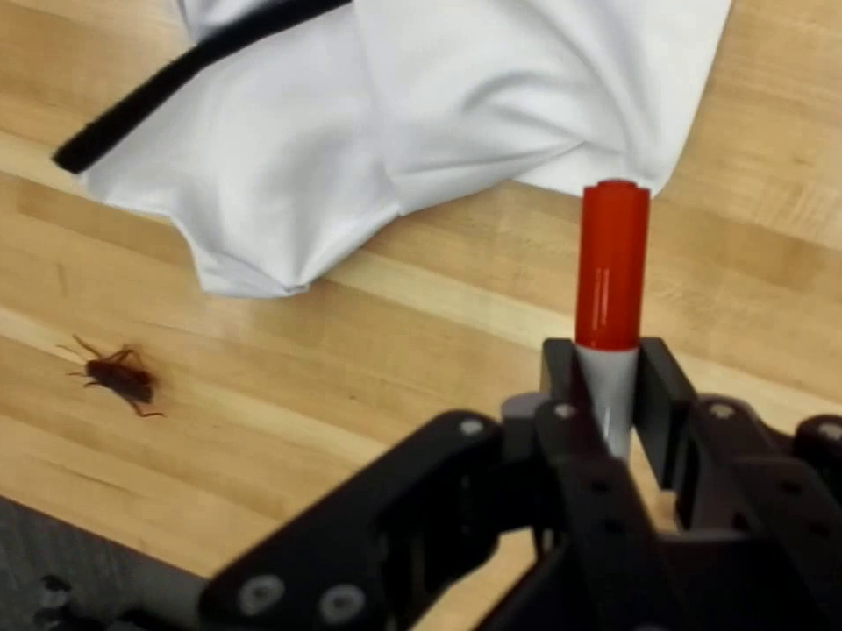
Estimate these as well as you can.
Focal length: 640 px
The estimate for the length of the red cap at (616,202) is 4.0 centimeters.
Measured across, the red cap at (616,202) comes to 1.5 centimeters.
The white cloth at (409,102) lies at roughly 28.6 centimeters from the camera.
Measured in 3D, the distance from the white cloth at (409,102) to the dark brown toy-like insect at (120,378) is 30.4 centimeters.
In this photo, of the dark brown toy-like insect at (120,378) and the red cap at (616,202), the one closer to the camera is the red cap.
